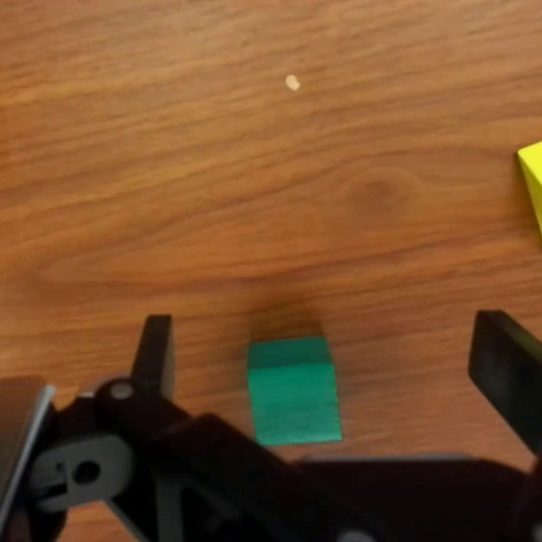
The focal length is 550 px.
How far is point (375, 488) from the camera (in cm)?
8.9
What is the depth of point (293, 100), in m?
0.20
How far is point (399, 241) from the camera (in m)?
0.20
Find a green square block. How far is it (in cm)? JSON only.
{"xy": [296, 400], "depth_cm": 19.1}
